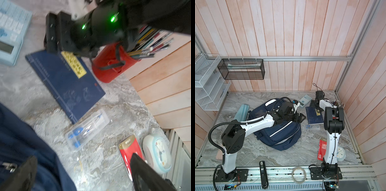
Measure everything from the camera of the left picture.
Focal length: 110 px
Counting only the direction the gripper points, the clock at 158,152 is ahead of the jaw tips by 15.3 cm.
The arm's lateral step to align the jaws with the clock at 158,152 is 22.7 cm to the right.
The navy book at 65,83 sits 20.5 cm from the gripper's fingertips.
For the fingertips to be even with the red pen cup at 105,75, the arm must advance 26.2 cm.
